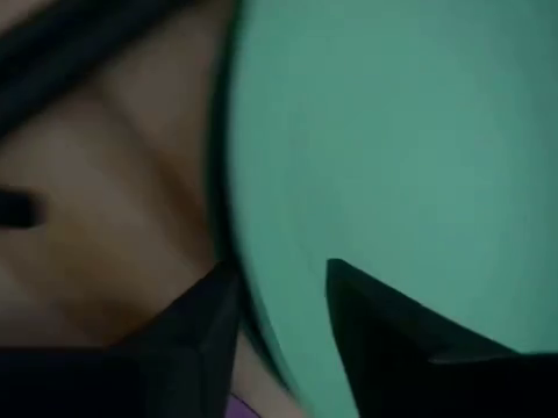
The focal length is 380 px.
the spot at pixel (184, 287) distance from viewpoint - 15.5 cm
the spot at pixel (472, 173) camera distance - 21.4 cm
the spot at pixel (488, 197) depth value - 21.8 cm
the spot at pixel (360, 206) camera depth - 18.4 cm
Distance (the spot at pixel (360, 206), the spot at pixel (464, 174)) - 7.0 cm
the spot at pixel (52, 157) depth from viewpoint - 13.5 cm
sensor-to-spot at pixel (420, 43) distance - 19.4 cm
